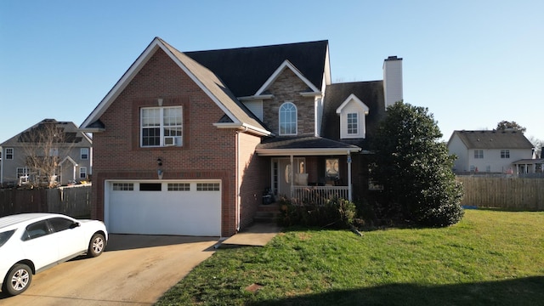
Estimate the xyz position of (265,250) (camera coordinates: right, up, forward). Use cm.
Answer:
(-18, -276, 953)

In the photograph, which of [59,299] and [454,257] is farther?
[454,257]

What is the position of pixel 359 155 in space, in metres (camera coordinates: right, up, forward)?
(4.37, -0.11, 16.69)

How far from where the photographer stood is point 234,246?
10391 mm

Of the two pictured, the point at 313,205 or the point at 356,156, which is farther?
the point at 356,156

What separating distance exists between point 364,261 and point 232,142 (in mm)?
6159

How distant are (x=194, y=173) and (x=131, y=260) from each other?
12.9 feet

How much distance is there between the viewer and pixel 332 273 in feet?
25.6

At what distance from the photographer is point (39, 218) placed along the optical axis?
8.62m

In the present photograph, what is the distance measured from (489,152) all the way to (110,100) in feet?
169

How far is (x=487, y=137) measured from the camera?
49.4 metres

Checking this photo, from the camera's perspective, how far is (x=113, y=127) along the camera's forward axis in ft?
44.1

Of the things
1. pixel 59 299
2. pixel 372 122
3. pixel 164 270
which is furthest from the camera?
pixel 372 122

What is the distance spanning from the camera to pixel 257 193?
47.8 ft

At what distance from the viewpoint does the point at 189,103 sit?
12.9 metres

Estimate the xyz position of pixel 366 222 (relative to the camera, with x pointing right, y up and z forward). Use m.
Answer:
(3.75, -2.74, 13.30)

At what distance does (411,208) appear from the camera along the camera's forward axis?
14.1m

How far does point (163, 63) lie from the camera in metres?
13.2

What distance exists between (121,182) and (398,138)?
1191cm

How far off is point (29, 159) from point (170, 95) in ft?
106

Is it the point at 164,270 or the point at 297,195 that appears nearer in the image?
the point at 164,270

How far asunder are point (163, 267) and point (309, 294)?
420cm

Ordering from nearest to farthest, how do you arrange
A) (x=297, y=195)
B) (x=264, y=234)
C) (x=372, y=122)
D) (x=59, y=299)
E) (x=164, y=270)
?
(x=59, y=299)
(x=164, y=270)
(x=264, y=234)
(x=297, y=195)
(x=372, y=122)
